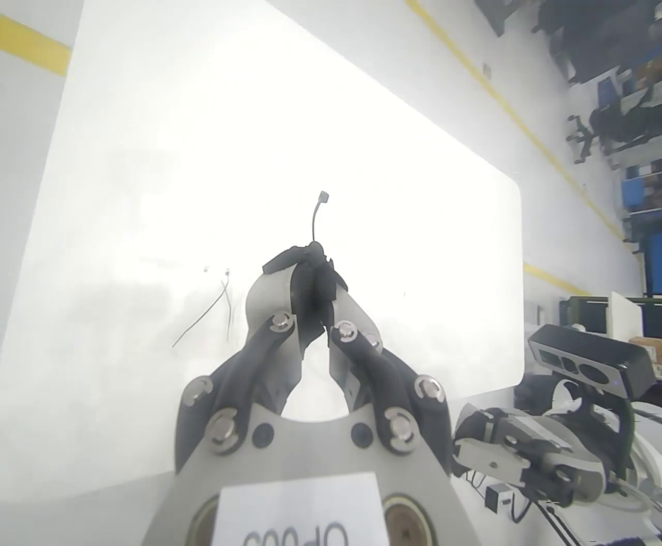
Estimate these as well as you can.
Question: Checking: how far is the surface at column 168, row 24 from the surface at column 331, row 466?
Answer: 16.9 in

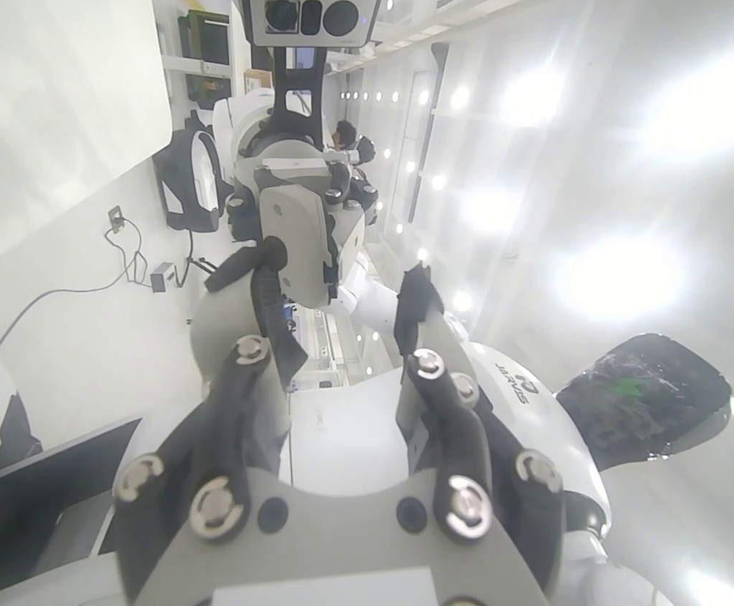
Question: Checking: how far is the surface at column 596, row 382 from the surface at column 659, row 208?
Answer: 168.7 in

